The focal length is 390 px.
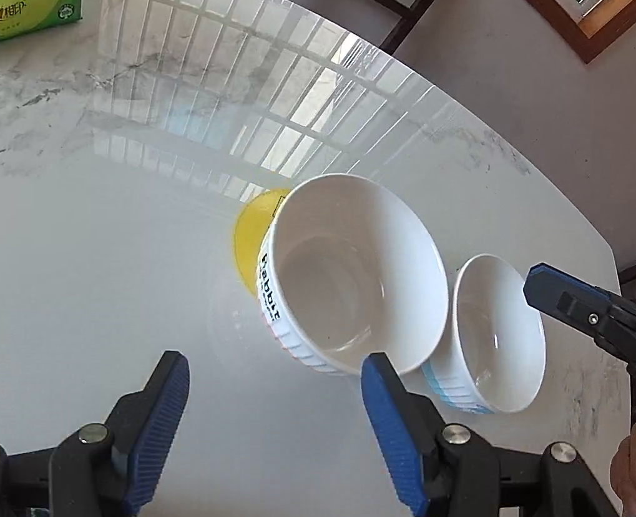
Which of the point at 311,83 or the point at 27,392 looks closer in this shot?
the point at 27,392

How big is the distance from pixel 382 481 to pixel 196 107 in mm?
296

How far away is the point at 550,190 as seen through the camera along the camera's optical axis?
54.2 centimetres

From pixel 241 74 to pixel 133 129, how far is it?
4.52 inches

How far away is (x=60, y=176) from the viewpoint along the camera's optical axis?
19.2 centimetres

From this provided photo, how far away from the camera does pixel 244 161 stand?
0.26m

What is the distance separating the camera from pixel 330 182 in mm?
208

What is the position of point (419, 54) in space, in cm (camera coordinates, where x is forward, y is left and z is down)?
(95.5, -30.4, -57.4)

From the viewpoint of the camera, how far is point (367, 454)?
0.22 m

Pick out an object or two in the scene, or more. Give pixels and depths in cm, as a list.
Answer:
- glossy tabletop [30,230]: 17.2 cm

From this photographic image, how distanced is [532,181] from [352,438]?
18.67 inches

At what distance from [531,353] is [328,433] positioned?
172 mm

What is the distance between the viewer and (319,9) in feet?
2.82

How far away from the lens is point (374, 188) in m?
0.22

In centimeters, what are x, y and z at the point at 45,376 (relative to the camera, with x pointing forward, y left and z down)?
(15.1, 13.6, 6.1)

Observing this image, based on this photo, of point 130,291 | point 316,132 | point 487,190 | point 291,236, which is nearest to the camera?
point 130,291

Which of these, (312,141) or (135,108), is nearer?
(135,108)

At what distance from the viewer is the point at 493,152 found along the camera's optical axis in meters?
0.47
